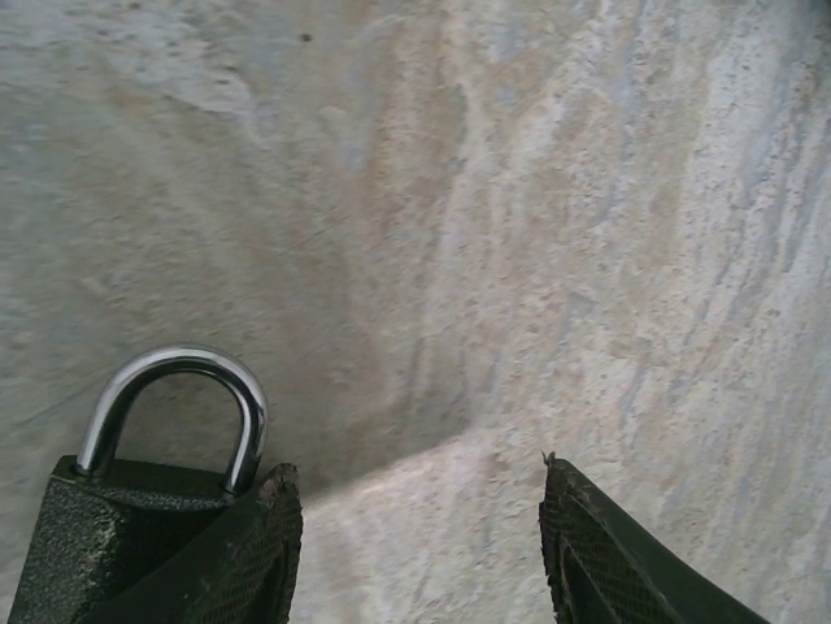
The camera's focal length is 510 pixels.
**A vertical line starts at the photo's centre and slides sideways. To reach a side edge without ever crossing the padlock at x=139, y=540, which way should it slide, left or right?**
Right.

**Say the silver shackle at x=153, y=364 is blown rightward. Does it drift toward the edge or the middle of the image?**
The middle.

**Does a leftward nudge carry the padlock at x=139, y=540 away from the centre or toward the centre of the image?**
Away from the centre.

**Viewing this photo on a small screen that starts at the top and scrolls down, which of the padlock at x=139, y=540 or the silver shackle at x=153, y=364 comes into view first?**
The silver shackle.

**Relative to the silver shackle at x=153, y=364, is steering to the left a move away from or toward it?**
Toward.

